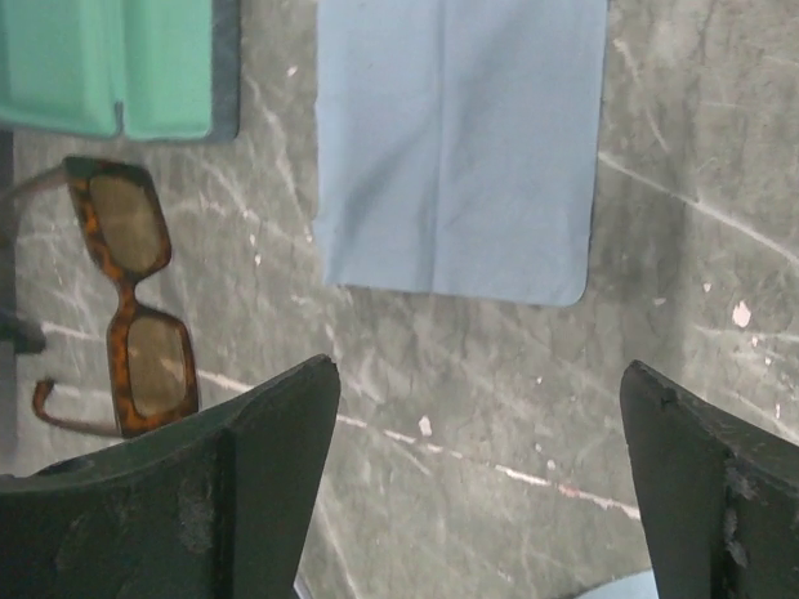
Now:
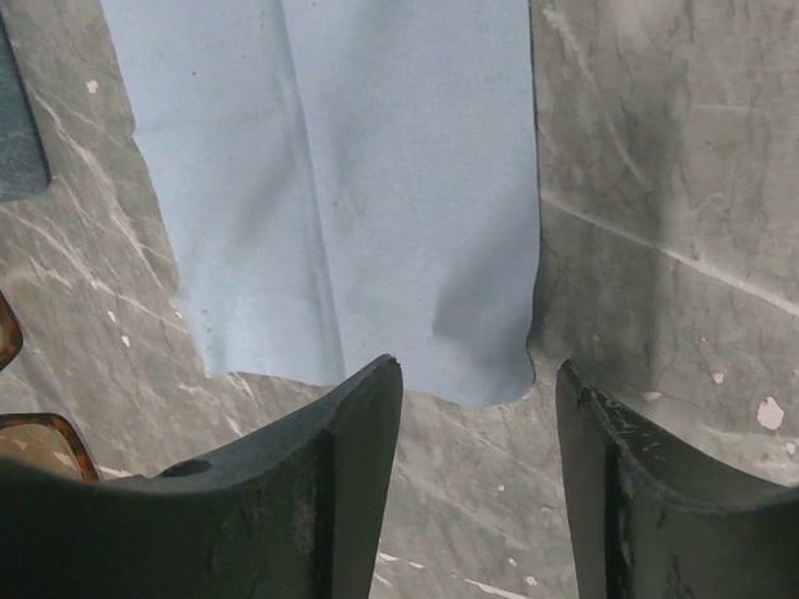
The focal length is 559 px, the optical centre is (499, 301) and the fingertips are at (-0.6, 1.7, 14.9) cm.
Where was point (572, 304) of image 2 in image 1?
[610, 232]
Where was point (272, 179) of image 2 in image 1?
[411, 138]
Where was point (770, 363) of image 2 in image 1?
[742, 276]
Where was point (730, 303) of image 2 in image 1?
[717, 232]
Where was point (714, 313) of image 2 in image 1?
[707, 239]
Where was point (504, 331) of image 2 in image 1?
[564, 252]
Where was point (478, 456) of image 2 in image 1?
[525, 353]
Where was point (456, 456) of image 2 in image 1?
[508, 353]
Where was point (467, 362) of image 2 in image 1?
[531, 275]
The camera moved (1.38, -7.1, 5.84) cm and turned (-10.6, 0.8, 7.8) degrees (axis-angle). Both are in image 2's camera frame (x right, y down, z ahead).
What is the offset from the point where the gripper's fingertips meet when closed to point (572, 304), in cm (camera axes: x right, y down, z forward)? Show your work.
Match in image 1: (610, 232)
Lens distortion: small
Corrected for the turn = (610, 232) rotated by (10.6, -0.8, -7.8) degrees = (589, 109)
Shift in y = 109 - 304 = -195 px
Pixels from centre = 109 - 301 = -192 px
Depth = (focal length × move down - pixels from centre × move ahead) / shift = (559 × (-7.1) - (-192) × 5.84) / (-195) = (-3968.9 - (-1121.28)) / (-195) = -2847.62 / (-195) = 14.6 cm
Right of the camera = (x - centre x) × depth / focal length = (572 - 499) × 14.6 / 559 = 1.9 cm
Down from the camera = (y - centre y) × depth / focal length = (304 - 301) × 14.6 / 559 = 0.1 cm
Offset = (right, down, depth) - fingertips = (1.9, 0.1, 14.6) - (-0.6, 1.7, 14.9) = (2.5, -1.6, -0.3) cm
Would the fingertips close on that exact spot? maybe
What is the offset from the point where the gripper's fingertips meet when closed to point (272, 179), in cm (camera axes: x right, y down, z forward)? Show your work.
Match in image 1: (411, 138)
Lens distortion: small
Corrected for the turn = (411, 138) rotated by (10.6, -0.8, -7.8) degrees = (366, 33)
Shift in y = 33 - 179 = -146 px
Pixels from centre = 33 - 301 = -268 px
Depth = (focal length × move down - pixels from centre × move ahead) / shift = (559 × (-7.1) - (-268) × 5.84) / (-146) = (-3968.9 - (-1565.12)) / (-146) = -2403.78 / (-146) = 16.5 cm
Right of the camera = (x - centre x) × depth / focal length = (272 - 499) × 16.5 / 559 = -6.7 cm
Down from the camera = (y - centre y) × depth / focal length = (179 - 301) × 16.5 / 559 = -3.6 cm
Offset = (right, down, depth) - fingertips = (-6.7, -3.6, 16.5) - (-0.6, 1.7, 14.9) = (-6.1, -5.3, 1.6) cm
Would the fingertips close on that exact spot? no
